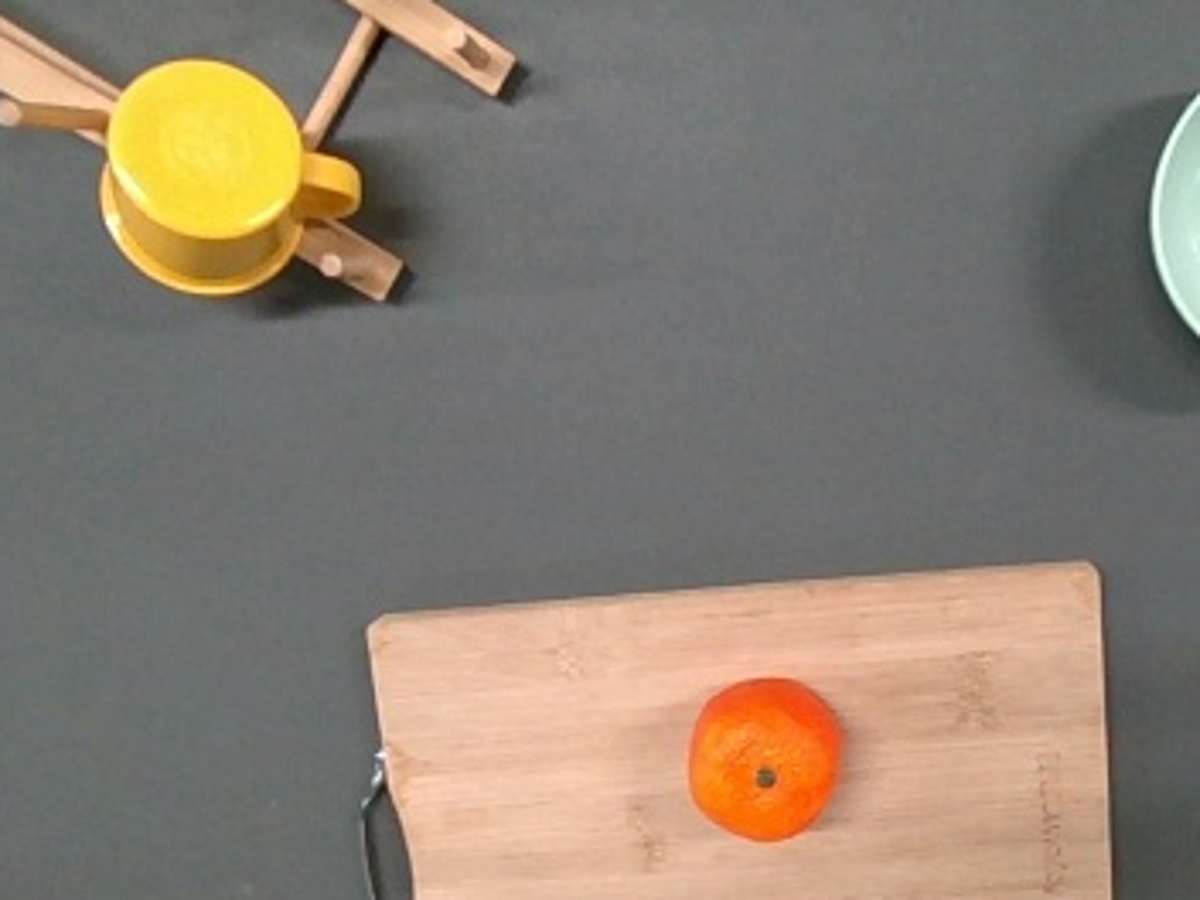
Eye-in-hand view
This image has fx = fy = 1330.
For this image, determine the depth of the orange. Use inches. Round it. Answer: Roughly 22in.
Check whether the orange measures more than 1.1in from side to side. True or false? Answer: True.
